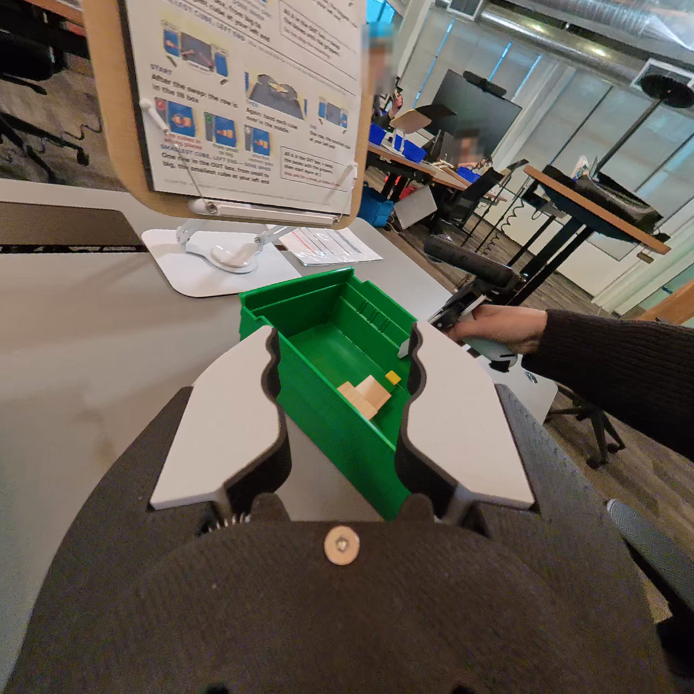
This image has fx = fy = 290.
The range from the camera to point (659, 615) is 126 centimeters.
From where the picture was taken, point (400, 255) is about 88 centimeters away.
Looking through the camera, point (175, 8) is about 25 centimeters away.
